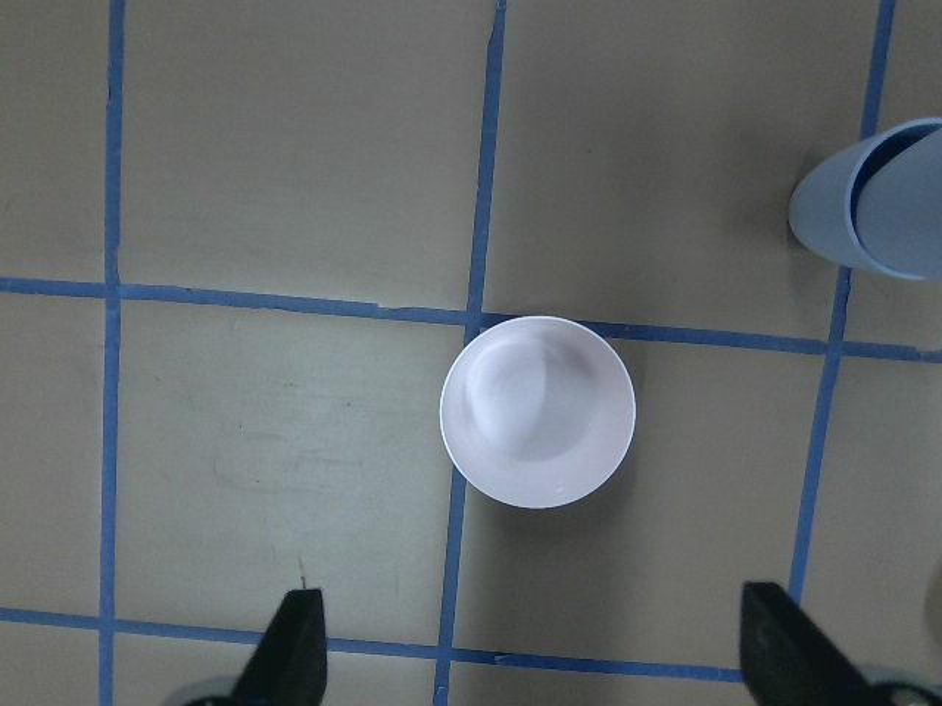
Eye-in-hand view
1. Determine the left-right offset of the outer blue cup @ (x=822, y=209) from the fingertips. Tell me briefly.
180 mm right, more or less.
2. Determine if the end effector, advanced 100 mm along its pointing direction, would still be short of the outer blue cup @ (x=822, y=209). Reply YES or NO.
YES
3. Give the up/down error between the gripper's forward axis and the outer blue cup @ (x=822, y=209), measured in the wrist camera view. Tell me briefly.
115 mm up in the wrist view.
